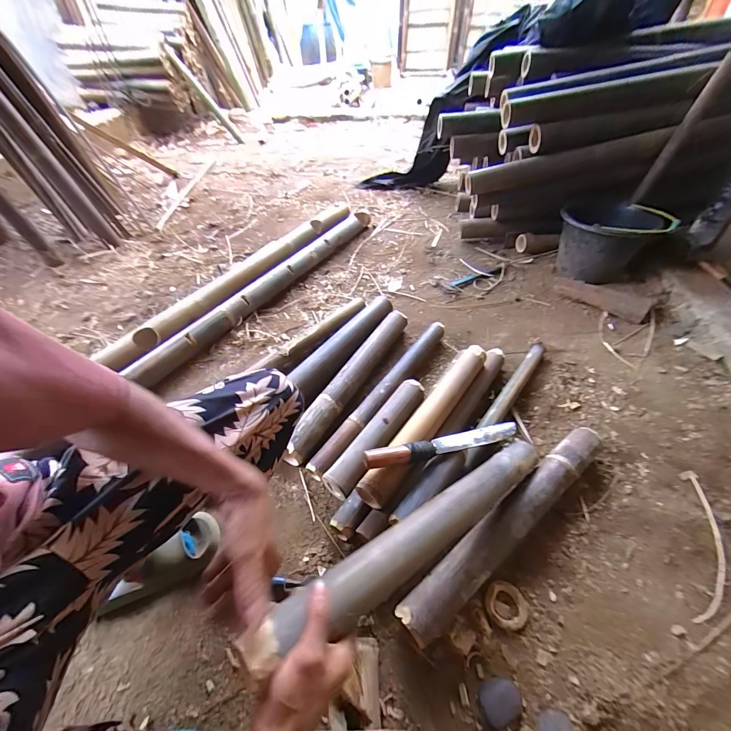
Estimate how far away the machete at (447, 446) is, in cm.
65.8
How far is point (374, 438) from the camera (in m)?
0.721
